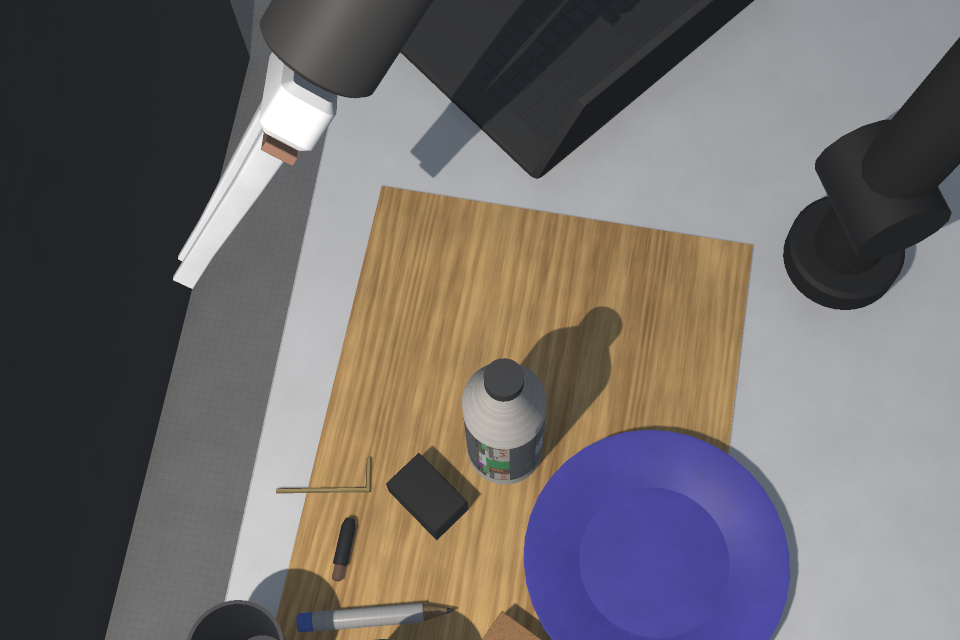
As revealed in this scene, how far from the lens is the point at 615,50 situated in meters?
1.222

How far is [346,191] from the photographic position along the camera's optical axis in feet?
3.891

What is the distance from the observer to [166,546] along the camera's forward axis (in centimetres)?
179.5

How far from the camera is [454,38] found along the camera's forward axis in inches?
48.53

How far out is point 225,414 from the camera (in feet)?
6.124

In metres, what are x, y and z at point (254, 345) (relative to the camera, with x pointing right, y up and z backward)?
(-0.354, -0.040, -1.907)

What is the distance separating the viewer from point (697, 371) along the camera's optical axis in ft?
3.635

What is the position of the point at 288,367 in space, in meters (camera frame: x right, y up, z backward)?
(-0.177, -0.044, -1.121)

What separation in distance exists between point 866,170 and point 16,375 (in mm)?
931

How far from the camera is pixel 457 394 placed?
1.105m

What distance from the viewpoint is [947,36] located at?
1.234 m

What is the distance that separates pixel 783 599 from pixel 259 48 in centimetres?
144.7

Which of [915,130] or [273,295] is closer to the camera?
[915,130]

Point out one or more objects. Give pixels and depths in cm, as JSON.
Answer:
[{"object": "bottle", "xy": [504, 421], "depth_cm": 92.9}, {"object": "hex key", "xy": [337, 489], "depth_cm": 107.2}]

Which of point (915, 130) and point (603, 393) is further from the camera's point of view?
point (603, 393)

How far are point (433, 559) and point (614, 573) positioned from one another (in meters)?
0.156

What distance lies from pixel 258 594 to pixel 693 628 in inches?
14.65

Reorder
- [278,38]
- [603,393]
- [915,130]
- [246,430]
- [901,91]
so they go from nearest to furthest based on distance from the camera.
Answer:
[278,38] → [915,130] → [603,393] → [901,91] → [246,430]
